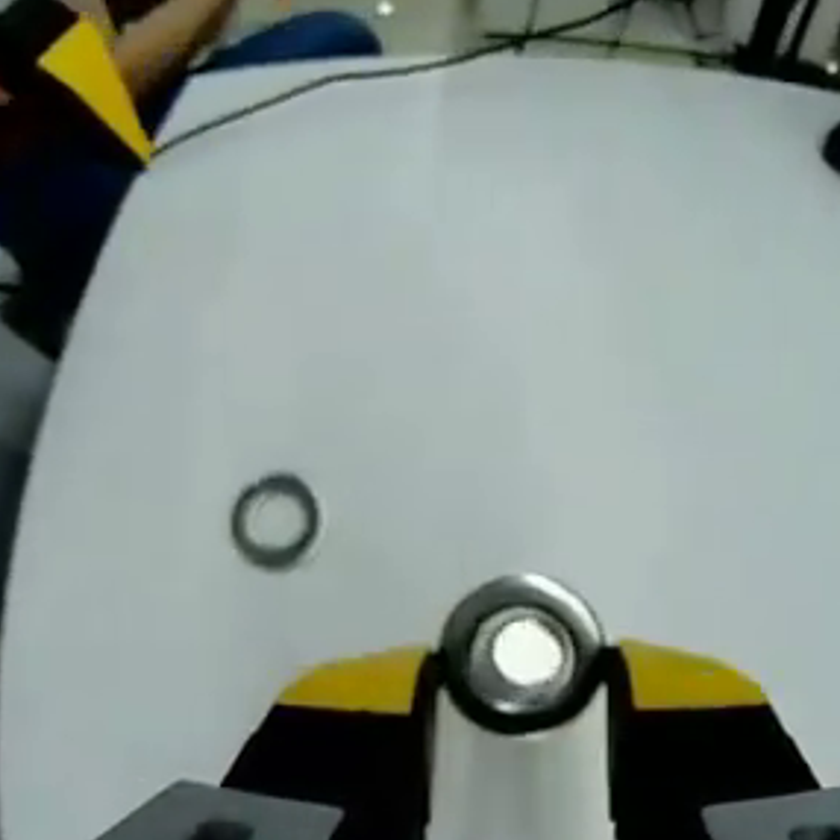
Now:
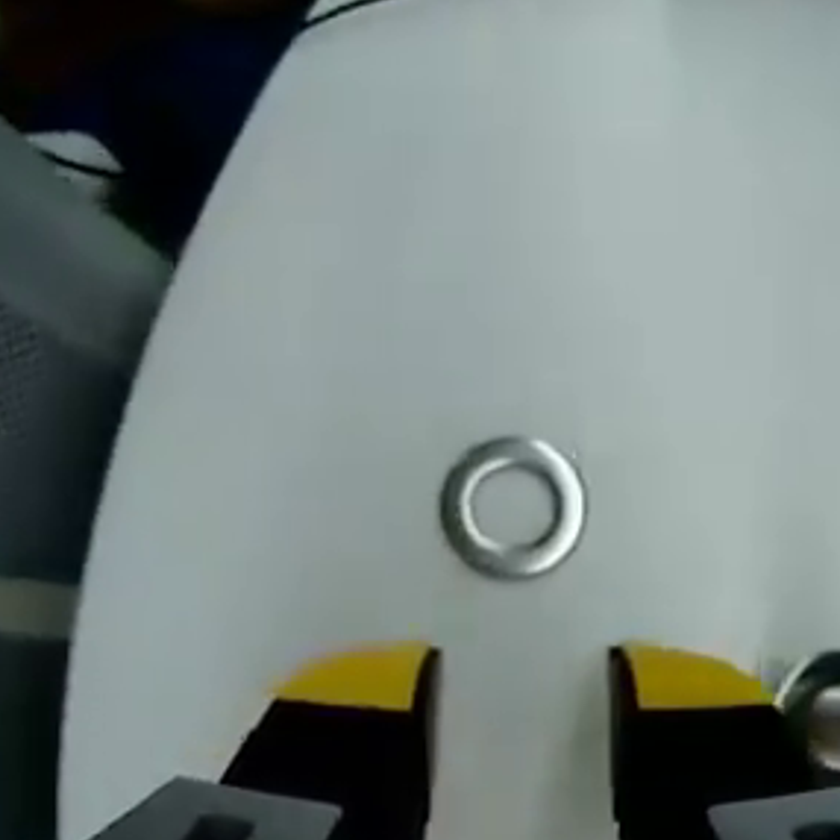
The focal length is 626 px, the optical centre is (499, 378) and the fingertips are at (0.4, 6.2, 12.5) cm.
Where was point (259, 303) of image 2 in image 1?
[115, 395]
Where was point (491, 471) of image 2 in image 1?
[266, 497]
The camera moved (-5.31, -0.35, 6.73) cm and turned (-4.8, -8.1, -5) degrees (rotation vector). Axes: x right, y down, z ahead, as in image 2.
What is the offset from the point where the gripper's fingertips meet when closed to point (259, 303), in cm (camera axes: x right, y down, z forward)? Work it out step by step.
Match in image 1: (115, 395)
Lens distortion: too large to triangulate
Estimated depth ≈ 18.8 cm
Right of the camera ≈ -7.6 cm
Down from the camera ≈ -2.4 cm
From the fingertips = (right, down, depth) − fingertips = (-7.6, -2.4, 18.8) − (0.4, 6.2, 12.5) = (-8.0, -8.6, 6.3) cm
If I closed now, would that point be between the fingertips? no
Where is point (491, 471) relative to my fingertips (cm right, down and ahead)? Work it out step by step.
Match in image 1: (266, 497)
Lens distortion: too large to triangulate
Estimated depth ≈ 16.0 cm
Right of the camera = (x − centre x) × depth ÷ focal length = (491 − 499) × 16.0 ÷ 626 = -0.2 cm
Down from the camera = (y − centre y) × depth ÷ focal length = (471 − 378) × 16.0 ÷ 626 = 2.4 cm
From the fingertips = (right, down, depth) − fingertips = (-0.2, 2.4, 16.0) − (0.4, 6.2, 12.5) = (-0.6, -3.8, 3.5) cm
If I closed now, would that point be between the fingertips? no
